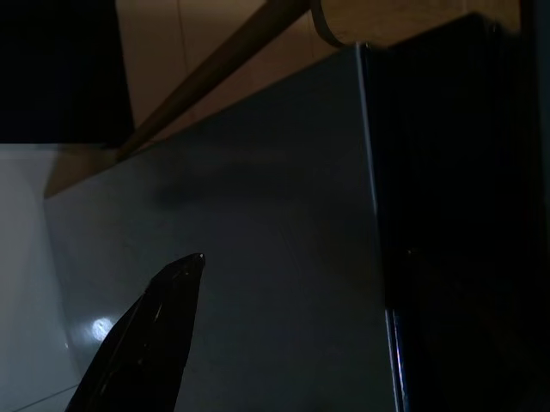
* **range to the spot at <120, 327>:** 3.0 inches
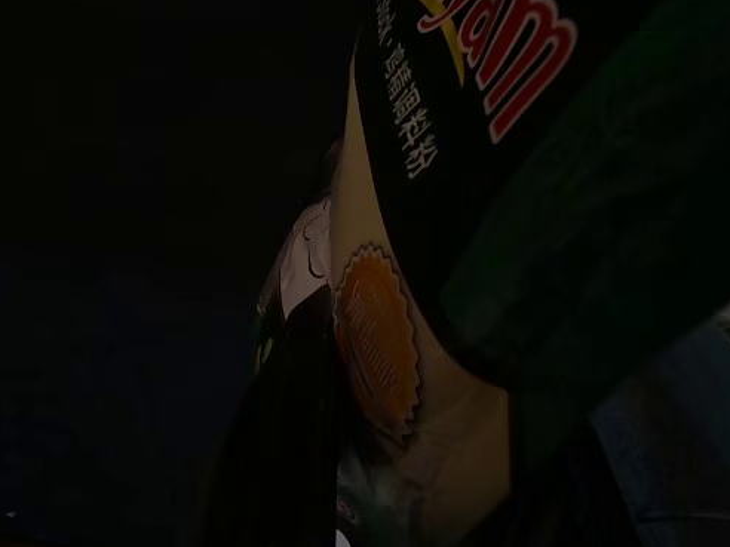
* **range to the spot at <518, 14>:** 2.9 inches
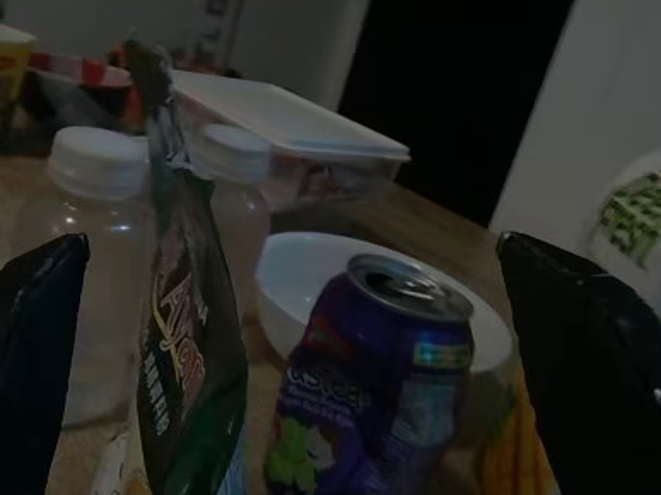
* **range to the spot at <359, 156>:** 21.6 inches
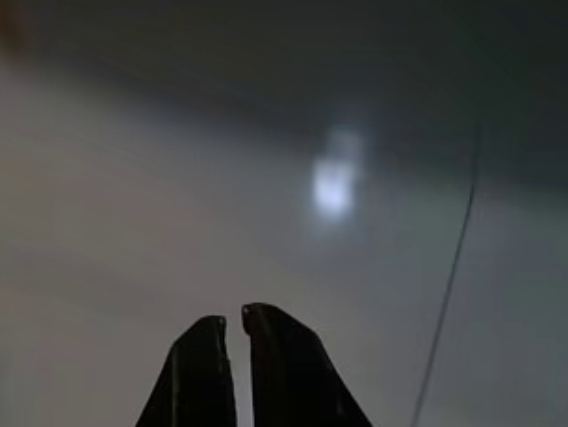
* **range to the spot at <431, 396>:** 27.6 inches
